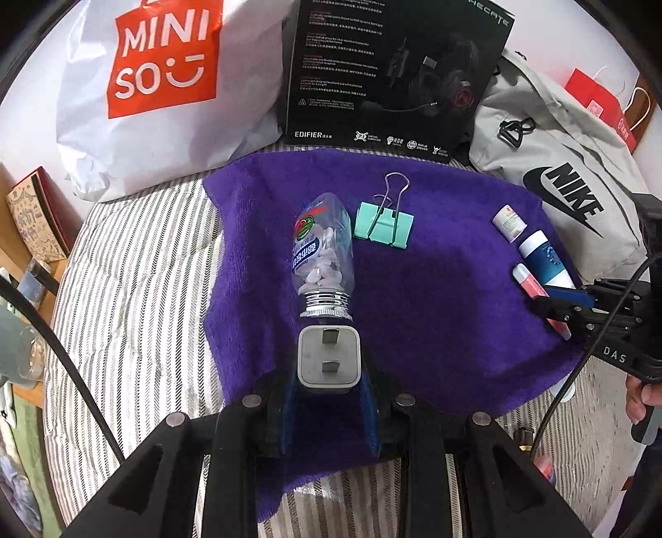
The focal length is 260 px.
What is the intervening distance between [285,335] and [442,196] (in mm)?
196

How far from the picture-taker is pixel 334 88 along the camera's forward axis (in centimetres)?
18.7

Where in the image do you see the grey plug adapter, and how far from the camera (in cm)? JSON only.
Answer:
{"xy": [329, 356], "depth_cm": 10.1}

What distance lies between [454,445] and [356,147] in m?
0.281

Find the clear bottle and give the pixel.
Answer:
(323, 253)

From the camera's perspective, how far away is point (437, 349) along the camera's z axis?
153 millimetres

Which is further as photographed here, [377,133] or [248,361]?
[377,133]

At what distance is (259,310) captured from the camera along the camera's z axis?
0.410 feet

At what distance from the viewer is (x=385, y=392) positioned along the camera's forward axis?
8.2cm

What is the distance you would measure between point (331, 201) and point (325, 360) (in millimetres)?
96

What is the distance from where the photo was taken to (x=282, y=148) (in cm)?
23.7

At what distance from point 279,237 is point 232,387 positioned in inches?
4.05

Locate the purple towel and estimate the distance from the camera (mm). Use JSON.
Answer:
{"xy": [447, 298], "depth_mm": 172}

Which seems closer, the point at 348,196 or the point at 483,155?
the point at 348,196

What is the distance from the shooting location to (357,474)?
0.115 metres

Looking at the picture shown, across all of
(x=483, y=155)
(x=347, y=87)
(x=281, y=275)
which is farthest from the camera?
(x=483, y=155)

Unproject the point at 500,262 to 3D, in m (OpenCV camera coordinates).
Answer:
(0.164, -0.023, 0.200)

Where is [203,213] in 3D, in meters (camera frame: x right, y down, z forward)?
(-0.102, -0.061, 0.187)

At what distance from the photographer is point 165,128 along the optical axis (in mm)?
133

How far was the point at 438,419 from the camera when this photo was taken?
0.064 meters
